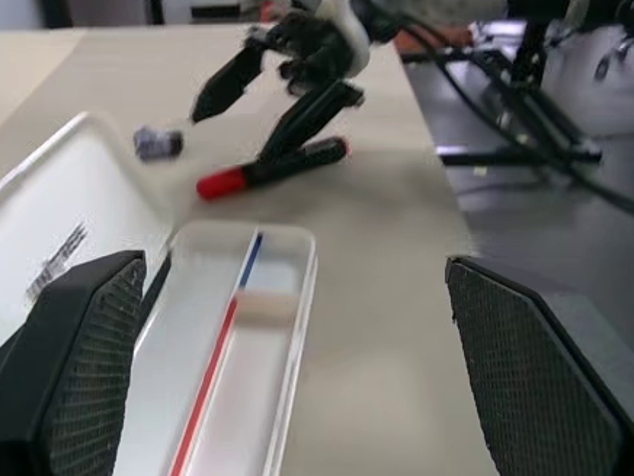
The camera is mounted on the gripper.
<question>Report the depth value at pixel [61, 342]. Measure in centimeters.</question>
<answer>Maybe 6.5 centimeters.</answer>
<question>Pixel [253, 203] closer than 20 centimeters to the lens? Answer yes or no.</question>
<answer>no</answer>
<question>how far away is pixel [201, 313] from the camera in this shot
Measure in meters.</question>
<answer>Roughly 0.312 meters.</answer>
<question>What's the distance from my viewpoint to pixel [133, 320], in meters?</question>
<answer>Approximately 0.095 meters.</answer>
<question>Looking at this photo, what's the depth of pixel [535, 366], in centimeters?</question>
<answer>Looks like 7.6 centimeters.</answer>
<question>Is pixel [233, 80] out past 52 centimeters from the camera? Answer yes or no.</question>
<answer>no</answer>
